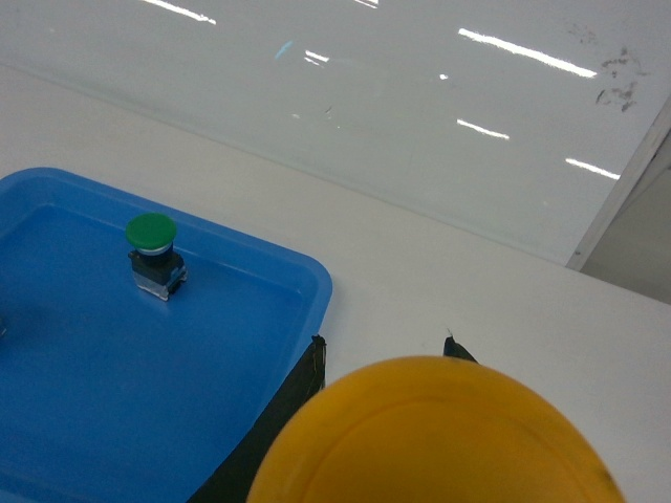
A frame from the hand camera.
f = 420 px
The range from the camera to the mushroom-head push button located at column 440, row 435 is 6.3 cm.
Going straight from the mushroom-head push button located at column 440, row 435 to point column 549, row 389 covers 40.0 cm.
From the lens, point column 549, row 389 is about 40.4 cm away.
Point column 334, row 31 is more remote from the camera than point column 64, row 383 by 16.5 cm.
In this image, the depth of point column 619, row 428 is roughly 39.3 cm.
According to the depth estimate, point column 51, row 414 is 29.7 cm from the camera.
